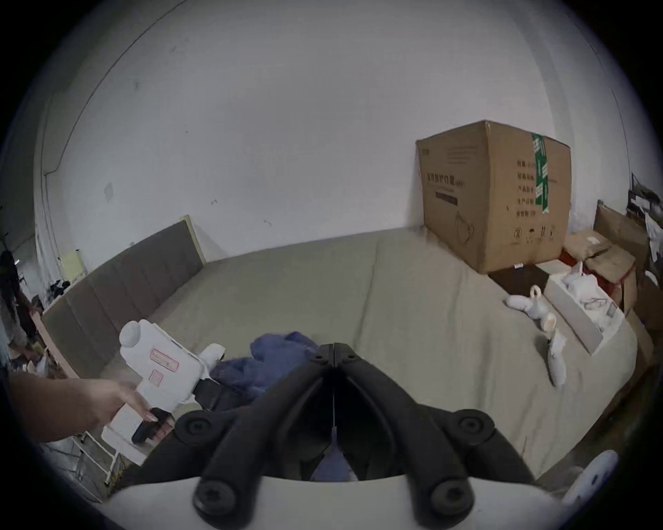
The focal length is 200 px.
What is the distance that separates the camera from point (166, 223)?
3.768 ft

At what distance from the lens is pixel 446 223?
30.22 inches

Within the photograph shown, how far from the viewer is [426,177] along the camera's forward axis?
89.0cm

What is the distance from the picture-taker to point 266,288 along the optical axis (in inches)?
28.60

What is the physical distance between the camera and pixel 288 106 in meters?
0.815

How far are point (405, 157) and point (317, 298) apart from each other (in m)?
0.880

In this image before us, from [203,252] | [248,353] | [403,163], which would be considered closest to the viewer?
[248,353]

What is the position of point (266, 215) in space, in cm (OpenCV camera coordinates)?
(-39.0, -29.9, 110.6)

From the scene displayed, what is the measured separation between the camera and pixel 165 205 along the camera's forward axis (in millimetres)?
1079

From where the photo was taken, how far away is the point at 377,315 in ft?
1.603

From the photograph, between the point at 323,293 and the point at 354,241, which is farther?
the point at 354,241

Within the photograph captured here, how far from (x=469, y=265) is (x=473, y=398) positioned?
0.508 metres

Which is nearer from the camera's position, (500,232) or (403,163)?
(500,232)

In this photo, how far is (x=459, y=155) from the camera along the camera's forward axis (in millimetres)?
526

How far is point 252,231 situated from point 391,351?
1071 mm

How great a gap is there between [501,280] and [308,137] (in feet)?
3.548

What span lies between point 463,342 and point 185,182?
161.2 cm

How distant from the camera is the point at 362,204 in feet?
3.453

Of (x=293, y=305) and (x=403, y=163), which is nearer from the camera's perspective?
(x=293, y=305)

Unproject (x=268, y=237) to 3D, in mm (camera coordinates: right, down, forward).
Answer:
(-387, -172, 1167)

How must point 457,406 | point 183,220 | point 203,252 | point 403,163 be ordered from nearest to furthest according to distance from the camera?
point 457,406, point 403,163, point 183,220, point 203,252

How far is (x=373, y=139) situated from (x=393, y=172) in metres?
0.210

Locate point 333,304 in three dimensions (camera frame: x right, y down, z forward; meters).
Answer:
(0.007, 0.114, 0.566)
